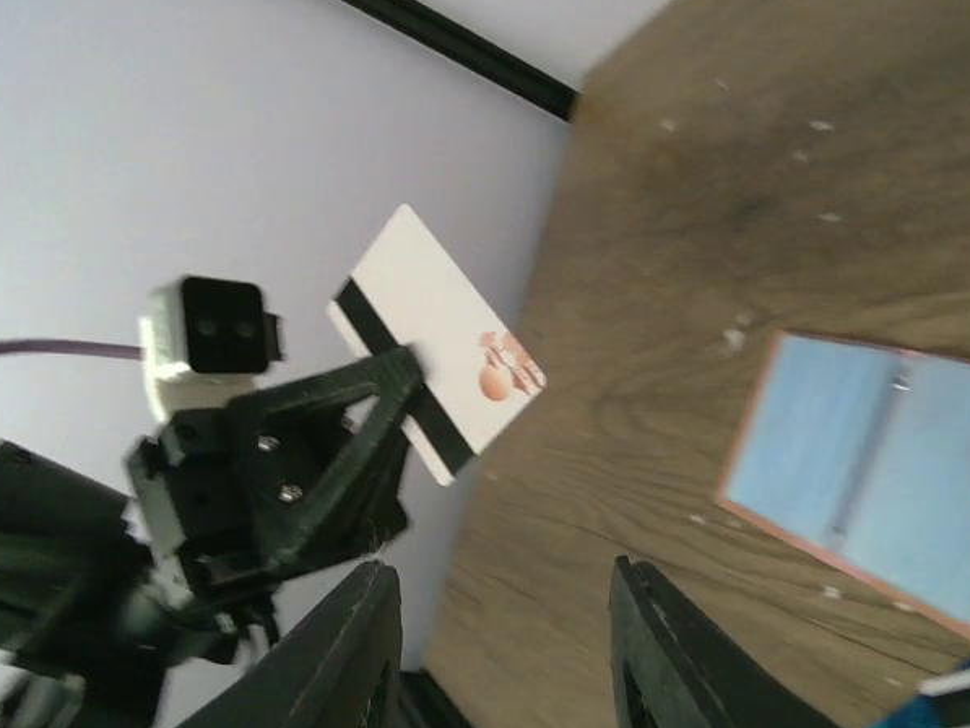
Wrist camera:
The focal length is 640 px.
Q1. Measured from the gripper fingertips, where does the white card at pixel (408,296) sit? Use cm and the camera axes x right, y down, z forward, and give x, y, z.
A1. -3.1, -6.0, 12.6

